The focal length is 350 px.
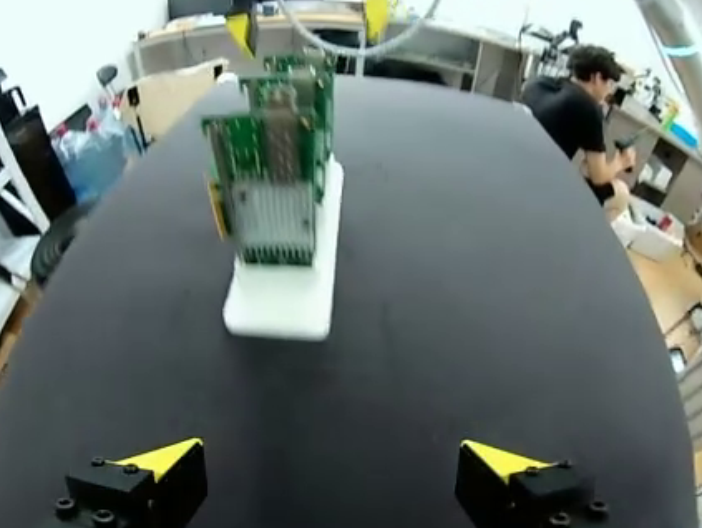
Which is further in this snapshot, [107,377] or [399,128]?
[399,128]

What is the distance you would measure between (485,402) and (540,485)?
168 millimetres

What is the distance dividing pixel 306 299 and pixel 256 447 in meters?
0.12

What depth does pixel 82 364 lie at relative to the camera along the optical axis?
209mm

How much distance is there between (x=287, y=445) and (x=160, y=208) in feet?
0.96

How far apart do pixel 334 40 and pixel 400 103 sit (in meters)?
1.94

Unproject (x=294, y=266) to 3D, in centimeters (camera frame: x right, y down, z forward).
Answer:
(-4.0, 0.1, 24.4)

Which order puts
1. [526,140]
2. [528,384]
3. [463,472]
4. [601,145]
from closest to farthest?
[463,472]
[528,384]
[526,140]
[601,145]

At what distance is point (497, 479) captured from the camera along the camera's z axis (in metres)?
0.08

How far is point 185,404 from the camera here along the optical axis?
202mm

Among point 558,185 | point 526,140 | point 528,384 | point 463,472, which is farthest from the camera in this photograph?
point 526,140

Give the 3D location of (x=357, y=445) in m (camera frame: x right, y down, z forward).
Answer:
(0.005, 0.111, 0.194)

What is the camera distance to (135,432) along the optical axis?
0.18 meters

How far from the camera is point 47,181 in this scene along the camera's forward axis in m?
1.24

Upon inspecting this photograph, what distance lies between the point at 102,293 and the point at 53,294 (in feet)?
0.22

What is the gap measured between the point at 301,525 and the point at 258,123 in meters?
0.23

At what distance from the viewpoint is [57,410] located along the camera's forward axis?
0.585 feet

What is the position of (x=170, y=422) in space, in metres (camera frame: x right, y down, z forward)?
(-0.120, 0.102, 0.191)

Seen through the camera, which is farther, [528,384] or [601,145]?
[601,145]

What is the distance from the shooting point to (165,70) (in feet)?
8.23

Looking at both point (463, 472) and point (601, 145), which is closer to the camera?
point (463, 472)

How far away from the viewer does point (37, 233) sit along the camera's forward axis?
1.21m

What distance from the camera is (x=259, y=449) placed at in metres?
0.19
